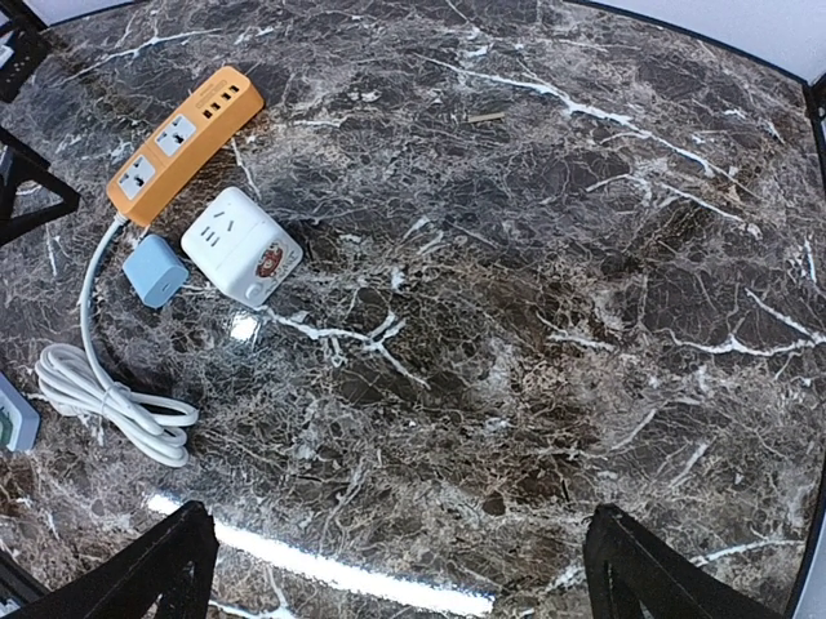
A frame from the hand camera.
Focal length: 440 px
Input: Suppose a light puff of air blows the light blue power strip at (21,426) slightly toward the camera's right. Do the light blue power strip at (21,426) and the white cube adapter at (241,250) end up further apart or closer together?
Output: Closer together.
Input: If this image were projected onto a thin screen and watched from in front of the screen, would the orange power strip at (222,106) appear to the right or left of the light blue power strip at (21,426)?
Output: Right.
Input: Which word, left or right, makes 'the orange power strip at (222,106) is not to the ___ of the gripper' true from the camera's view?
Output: Right.
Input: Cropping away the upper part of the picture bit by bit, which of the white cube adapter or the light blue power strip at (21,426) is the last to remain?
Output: The light blue power strip.
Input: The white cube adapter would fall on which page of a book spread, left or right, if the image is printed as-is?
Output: Left.
